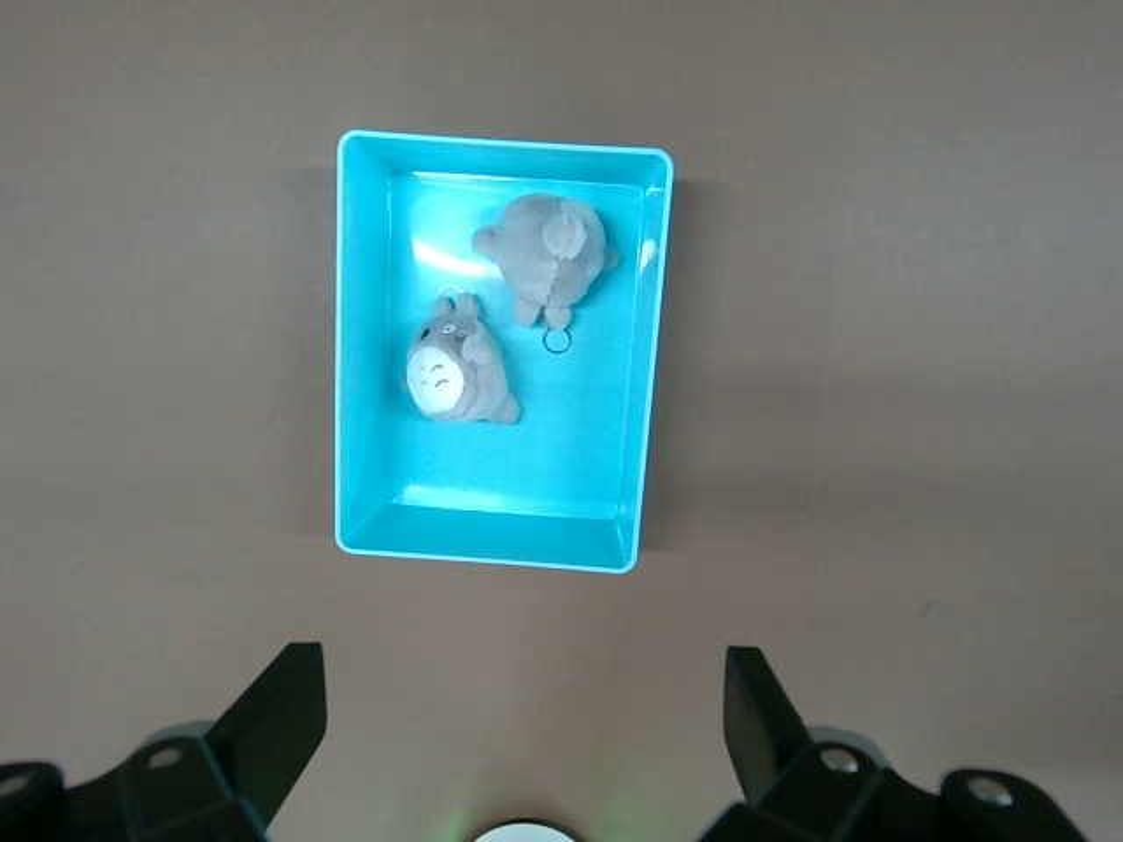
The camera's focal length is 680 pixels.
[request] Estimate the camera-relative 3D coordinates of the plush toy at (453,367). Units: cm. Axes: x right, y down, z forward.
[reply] (-9.0, -4.8, 54.0)
